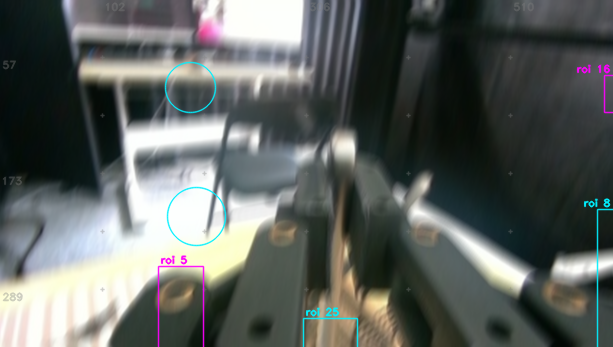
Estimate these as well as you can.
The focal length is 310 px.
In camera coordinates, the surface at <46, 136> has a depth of 1.46 metres.
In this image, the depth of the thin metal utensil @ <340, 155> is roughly 0.09 metres.
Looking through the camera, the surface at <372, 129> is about 1.51 metres away.
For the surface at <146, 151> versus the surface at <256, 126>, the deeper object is the surface at <146, 151>.
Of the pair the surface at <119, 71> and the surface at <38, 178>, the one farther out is the surface at <38, 178>.
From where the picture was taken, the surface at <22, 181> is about 1.73 metres away.
